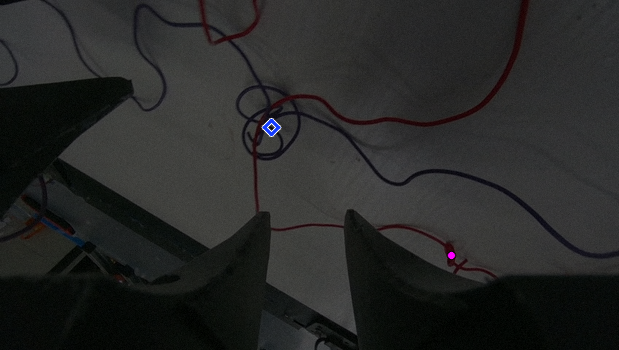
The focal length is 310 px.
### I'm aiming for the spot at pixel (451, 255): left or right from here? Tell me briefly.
Hmm, right.

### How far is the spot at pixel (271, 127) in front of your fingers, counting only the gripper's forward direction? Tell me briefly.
2.2in ahead.

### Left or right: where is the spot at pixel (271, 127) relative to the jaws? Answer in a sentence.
I'm going with left.

